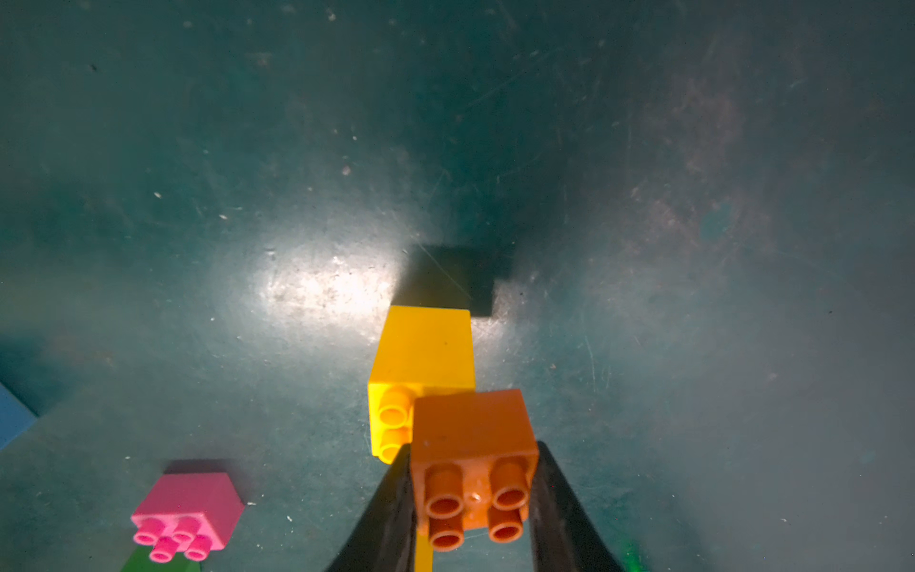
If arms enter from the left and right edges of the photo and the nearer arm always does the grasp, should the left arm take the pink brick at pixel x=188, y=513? yes
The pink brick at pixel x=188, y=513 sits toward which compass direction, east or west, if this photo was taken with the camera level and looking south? east
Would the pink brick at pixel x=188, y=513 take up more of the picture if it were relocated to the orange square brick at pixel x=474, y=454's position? yes
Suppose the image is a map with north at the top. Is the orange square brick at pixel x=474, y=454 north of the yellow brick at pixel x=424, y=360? no
